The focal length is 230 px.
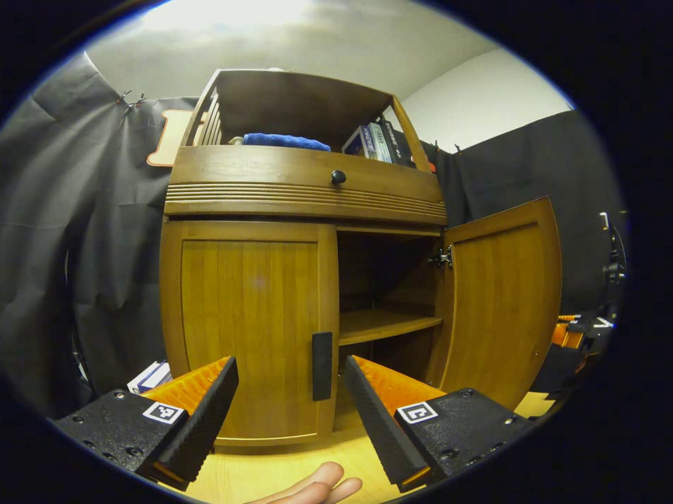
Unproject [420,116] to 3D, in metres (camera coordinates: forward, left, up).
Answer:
(1.435, -0.758, 1.241)

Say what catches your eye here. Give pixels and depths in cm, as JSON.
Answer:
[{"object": "black handle", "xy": [322, 365], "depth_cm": 29.2}]

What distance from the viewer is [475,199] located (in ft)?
3.542

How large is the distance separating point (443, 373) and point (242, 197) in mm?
593

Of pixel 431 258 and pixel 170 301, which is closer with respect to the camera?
pixel 170 301

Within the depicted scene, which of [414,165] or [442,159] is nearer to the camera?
[414,165]

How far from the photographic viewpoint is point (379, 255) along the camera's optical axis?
73.0 centimetres

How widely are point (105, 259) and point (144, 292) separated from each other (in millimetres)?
179

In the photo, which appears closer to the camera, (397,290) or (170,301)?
(170,301)

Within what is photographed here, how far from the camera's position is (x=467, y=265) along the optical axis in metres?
0.408

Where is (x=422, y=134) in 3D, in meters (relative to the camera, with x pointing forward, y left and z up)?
(1.400, -0.702, 0.998)

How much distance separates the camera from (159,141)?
20.55 inches

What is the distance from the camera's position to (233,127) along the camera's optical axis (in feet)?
2.062

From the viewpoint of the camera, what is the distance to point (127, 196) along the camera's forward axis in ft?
1.530

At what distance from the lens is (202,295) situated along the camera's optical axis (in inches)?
10.57

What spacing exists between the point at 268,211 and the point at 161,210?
50.6 cm

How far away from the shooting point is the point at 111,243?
411 mm

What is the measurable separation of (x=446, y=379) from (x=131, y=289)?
36.18 inches
